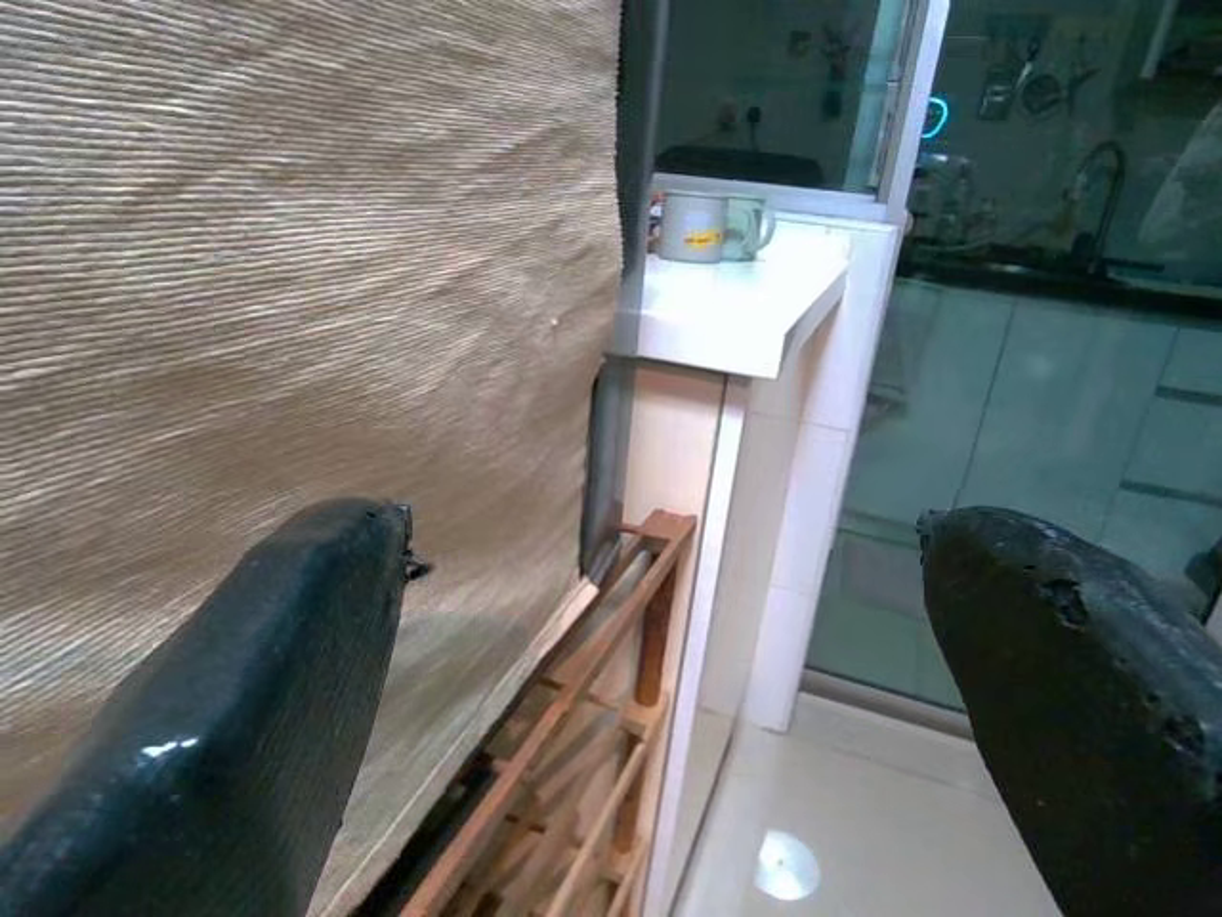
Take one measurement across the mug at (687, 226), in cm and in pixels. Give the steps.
Real size: about 7.6 cm
Edge pixels: (661, 224), (723, 230)
Size in pixels = sqrt((723 - 661)^2 + (230 - 224)^2) = 62 px
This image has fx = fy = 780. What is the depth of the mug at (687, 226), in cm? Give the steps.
Depth = focal length * real size / size in pixels = 780 * 7.6 / 62 = 95.6 cm
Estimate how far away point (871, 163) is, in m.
1.02
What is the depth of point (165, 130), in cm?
14.5
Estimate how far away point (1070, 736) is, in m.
0.07
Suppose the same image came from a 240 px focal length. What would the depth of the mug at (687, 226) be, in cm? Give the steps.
Depth = focal length * real size / size in pixels = 240 * 7.6 / 62 = 29.4 cm
